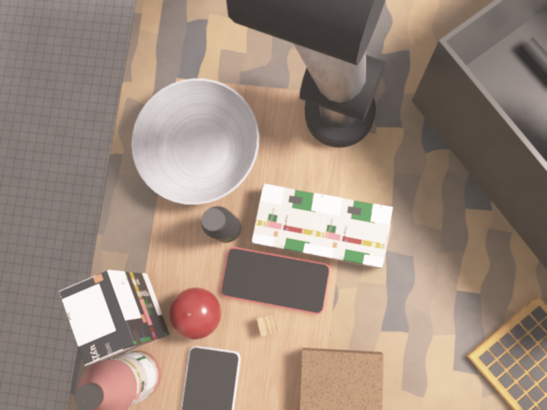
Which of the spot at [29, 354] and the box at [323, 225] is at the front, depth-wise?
box at [323, 225]
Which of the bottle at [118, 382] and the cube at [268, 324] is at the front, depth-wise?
bottle
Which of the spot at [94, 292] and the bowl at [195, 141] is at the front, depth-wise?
spot at [94, 292]
